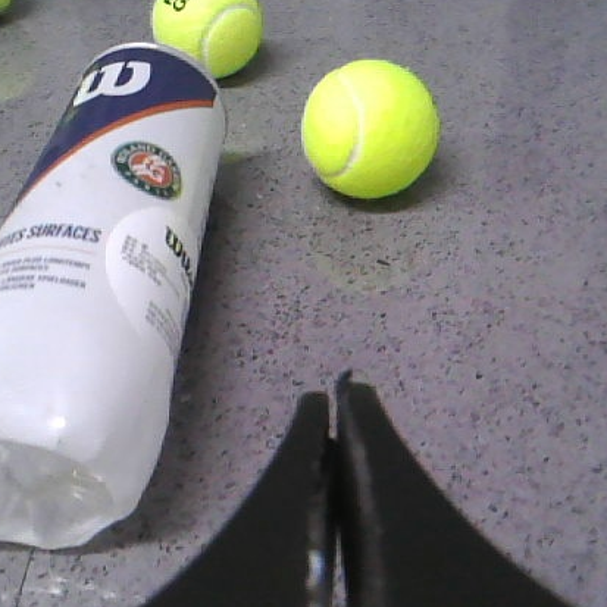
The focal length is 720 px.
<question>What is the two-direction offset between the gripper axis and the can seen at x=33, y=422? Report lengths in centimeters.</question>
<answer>left 8.0 centimeters, down 4.1 centimeters</answer>
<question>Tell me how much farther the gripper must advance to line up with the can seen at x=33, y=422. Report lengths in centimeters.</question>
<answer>approximately 6.5 centimeters</answer>
